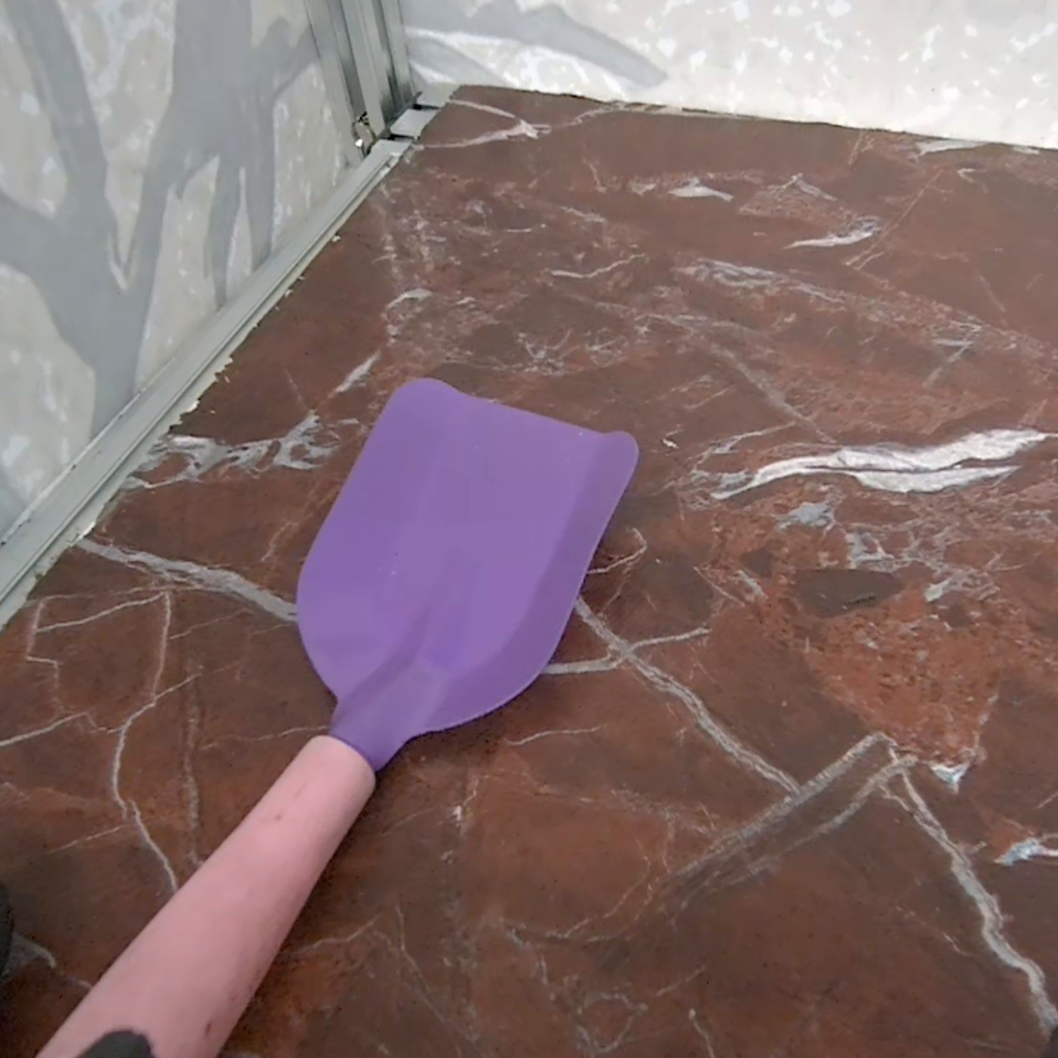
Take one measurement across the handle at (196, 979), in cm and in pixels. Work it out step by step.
Real size ≈ 2.2 cm
Edges: (140, 933), (240, 1015)
Size in pixels = √((240 - 140)² + (1015 - 933)²) = 129 px
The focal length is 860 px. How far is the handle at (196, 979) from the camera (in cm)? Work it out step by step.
Distance = focal length · real size / size in pixels = 860 · 2.2 / 129 = 14.7 cm
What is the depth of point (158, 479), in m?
0.25
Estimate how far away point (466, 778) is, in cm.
19.2
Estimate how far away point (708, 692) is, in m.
0.20
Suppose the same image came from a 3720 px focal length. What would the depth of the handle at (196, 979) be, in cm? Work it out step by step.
Distance = focal length · real size / size in pixels = 3720 · 2.2 / 129 = 63.4 cm
